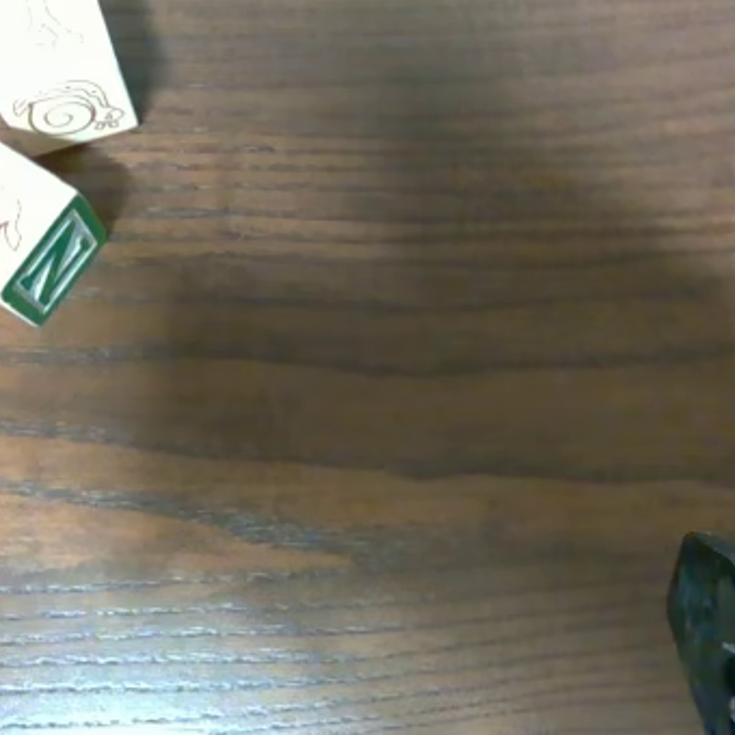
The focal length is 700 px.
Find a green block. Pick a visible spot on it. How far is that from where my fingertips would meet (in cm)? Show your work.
Where the fingertips would meet: pixel (307, 600), depth ≈ 9.5 cm
Green block: pixel (59, 260), depth ≈ 16.7 cm
Forward = object depth − fingertip depth = 16.7 − 9.5 = 7.2 cm
Right of the fingertips ≈ -5.9 cm
Down from the fingertips ≈ -5.5 cm
Straight-line distance = √(forward² + right² + down²) = √(7.2² + (-5.9)² + (-5.5)²) = 10.8 cm
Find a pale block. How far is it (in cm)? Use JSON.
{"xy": [48, 63], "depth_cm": 16.3}
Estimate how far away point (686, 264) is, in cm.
19.4
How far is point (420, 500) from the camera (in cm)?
17.5
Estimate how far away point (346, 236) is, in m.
0.190
